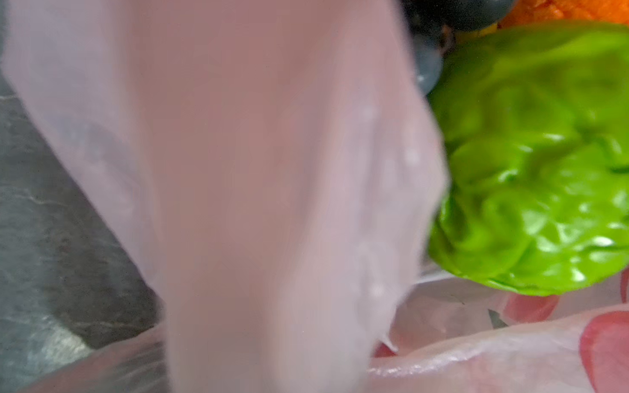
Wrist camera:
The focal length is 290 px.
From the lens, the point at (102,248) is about 3.1 inches away.
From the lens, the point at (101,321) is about 3.2 inches away.
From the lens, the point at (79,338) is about 3.1 inches away.
